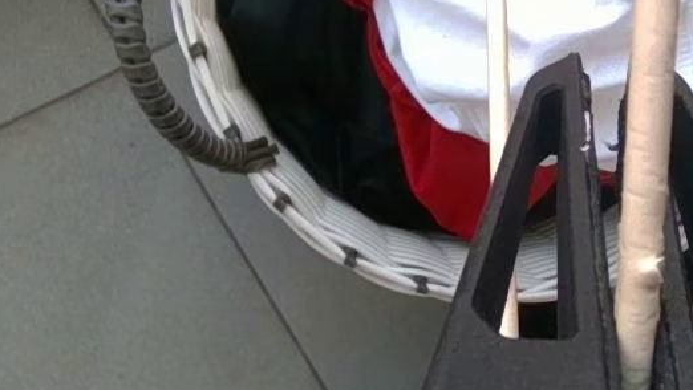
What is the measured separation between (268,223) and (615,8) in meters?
0.441

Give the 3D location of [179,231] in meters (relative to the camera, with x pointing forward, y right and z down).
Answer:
(0.726, -0.126, 0.026)

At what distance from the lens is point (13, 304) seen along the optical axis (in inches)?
27.72

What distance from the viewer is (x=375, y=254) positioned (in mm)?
437

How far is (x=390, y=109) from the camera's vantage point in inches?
17.89

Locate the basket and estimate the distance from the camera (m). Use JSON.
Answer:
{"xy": [340, 247], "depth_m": 0.424}

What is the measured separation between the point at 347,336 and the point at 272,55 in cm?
34.8

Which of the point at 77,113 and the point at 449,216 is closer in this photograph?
the point at 449,216

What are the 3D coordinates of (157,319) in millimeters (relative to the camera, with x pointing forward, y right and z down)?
(723, -140, 93)

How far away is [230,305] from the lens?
0.734 m

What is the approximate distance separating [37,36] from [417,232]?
36.3cm

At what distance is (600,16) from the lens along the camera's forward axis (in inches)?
13.52

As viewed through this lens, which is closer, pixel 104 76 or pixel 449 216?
pixel 449 216

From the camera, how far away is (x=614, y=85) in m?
0.363

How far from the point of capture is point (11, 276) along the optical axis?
703 millimetres

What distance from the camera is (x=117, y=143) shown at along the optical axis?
71.5 centimetres
